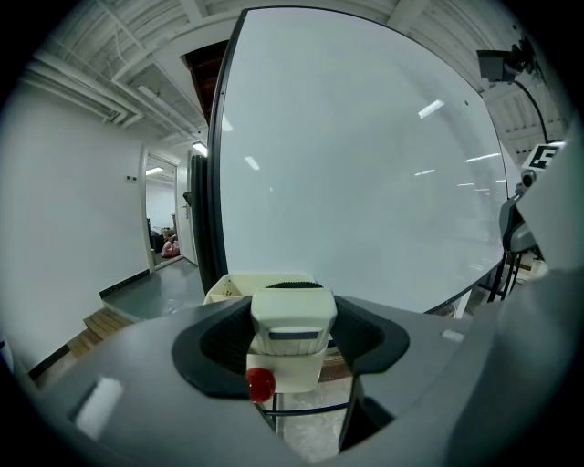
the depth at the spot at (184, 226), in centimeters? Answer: Approximately 216.9 centimeters.
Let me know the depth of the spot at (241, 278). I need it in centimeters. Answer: Approximately 18.5 centimeters.
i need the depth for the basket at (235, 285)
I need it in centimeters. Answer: Approximately 18.4 centimeters.
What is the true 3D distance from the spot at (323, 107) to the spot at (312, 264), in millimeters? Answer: Approximately 241 millimeters.
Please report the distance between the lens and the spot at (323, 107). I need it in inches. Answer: Approximately 6.4 inches.
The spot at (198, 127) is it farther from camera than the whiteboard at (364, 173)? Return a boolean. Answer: True
